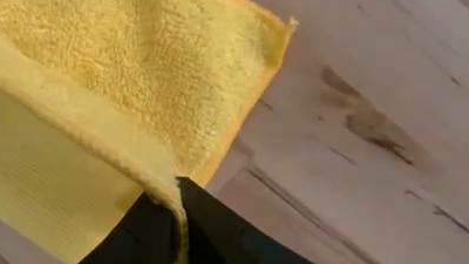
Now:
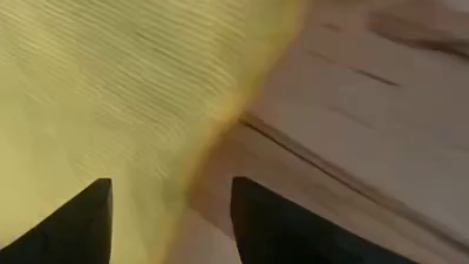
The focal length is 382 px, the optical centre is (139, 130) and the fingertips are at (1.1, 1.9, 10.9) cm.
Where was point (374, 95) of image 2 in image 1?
[339, 167]
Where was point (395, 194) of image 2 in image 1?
[341, 230]
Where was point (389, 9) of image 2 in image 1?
[357, 115]
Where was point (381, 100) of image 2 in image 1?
[343, 170]
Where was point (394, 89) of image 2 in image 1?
[352, 165]
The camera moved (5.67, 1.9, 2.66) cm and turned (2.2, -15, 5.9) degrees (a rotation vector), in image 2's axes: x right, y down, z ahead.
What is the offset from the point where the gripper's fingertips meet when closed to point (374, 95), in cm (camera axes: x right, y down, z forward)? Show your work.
Same point in image 1: (339, 167)
Lens distortion: small
Without the rotation = (339, 167) rotated by (-2.2, 15, -5.9) degrees = (496, 160)
Parallax in x = 496 - 374 = 122 px
Pixels from centre = 496 - 139 = 357 px
Depth = (focal length * move right - pixels from centre * move ahead) / parallax = (382 * 5.67 - 357 * 2.66) / 122 = (2165.94 - 949.62) / 122 = 1216.32 / 122 = 10.0 cm
Right of the camera = (x - centre x) * depth / focal length = (374 - 139) * 10.0 / 382 = 6.2 cm
Down from the camera = (y - centre y) * depth / focal length = (95 - 130) * 10.0 / 382 = -0.9 cm
From the fingertips = (right, down, depth) - fingertips = (6.2, -0.9, 10.0) - (1.1, 1.9, 10.9) = (5.1, -2.8, -0.9) cm
Is that point where the fingertips would close? no
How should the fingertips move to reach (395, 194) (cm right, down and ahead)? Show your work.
Same point in image 1: (341, 230)
Lens distortion: small
Without the rotation = (341, 230) rotated by (-2.2, 15, -5.9) degrees = (510, 237)
Parallax in x = 510 - 395 = 115 px
Pixels from centre = 510 - 139 = 371 px
Depth = (focal length * move right - pixels from centre * move ahead) / parallax = (382 * 5.67 - 371 * 2.66) / 115 = (2165.94 - 986.86) / 115 = 1179.08 / 115 = 10.3 cm
Right of the camera = (x - centre x) * depth / focal length = (395 - 139) * 10.3 / 382 = 6.9 cm
Down from the camera = (y - centre y) * depth / focal length = (194 - 130) * 10.3 / 382 = 1.7 cm
From the fingertips = (right, down, depth) - fingertips = (6.9, 1.7, 10.3) - (1.1, 1.9, 10.9) = (5.8, -0.2, -0.6) cm
Is that point where the fingertips would close? no
